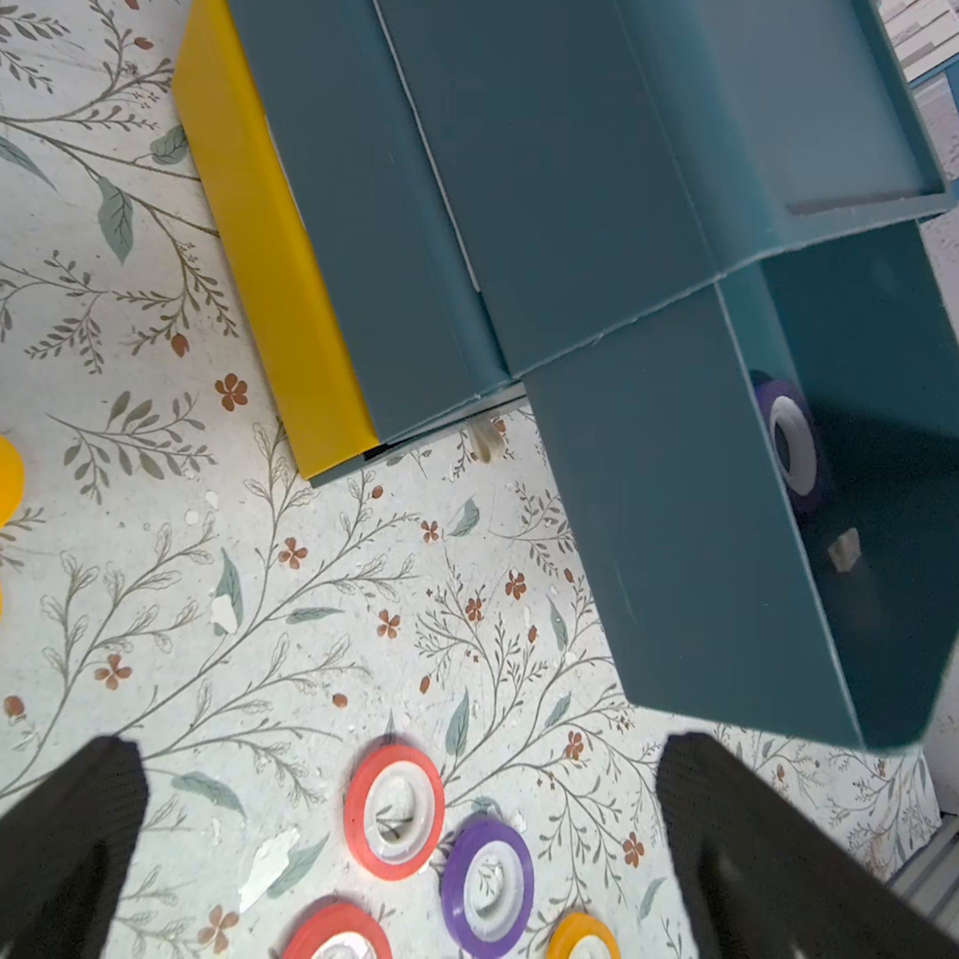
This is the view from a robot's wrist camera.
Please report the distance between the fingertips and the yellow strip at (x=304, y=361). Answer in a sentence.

Right now, the yellow strip at (x=304, y=361) is 18.3 centimeters from the gripper tips.

